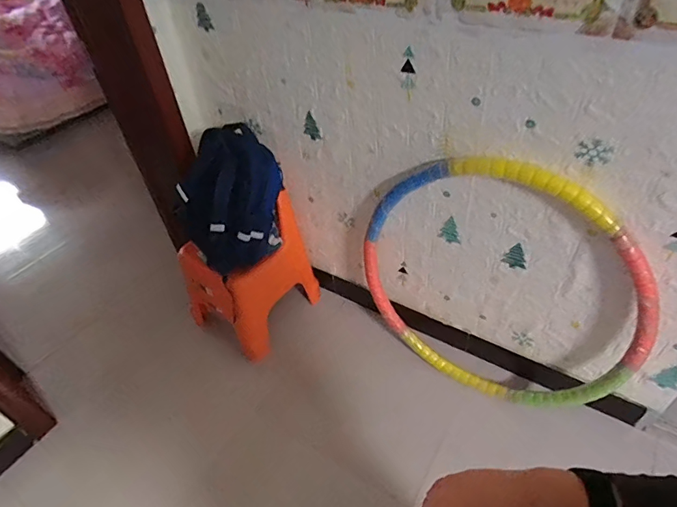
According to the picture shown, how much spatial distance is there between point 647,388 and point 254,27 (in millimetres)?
1639

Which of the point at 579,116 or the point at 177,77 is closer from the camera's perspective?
the point at 579,116

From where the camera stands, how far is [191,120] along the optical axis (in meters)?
1.713

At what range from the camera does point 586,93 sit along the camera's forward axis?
2.988 feet

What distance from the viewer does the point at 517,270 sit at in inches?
52.45

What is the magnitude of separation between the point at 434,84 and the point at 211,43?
0.789 m

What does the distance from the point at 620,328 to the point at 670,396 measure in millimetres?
302

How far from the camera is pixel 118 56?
1.487m

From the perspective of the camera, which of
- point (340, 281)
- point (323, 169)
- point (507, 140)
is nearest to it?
point (507, 140)

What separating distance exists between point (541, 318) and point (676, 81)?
803mm

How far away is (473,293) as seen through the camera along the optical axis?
149.4 centimetres

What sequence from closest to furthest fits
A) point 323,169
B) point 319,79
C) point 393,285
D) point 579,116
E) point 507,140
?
point 579,116 < point 507,140 < point 319,79 < point 323,169 < point 393,285

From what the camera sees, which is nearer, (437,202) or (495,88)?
(495,88)

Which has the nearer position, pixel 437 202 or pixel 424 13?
pixel 424 13

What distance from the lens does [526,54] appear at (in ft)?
3.045

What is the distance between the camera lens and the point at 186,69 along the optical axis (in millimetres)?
1569

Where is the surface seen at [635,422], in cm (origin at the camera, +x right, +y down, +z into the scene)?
(104.4, 59.3, 148.8)

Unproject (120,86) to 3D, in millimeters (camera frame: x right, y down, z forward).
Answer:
(-759, -585, 1568)

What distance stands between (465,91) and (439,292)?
2.489ft

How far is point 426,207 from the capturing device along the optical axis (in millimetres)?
1383

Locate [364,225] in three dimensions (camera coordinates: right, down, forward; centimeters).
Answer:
(9.7, -10.3, 161.9)

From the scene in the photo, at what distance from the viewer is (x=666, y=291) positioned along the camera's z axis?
1.101 meters

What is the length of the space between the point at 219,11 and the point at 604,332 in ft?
4.999
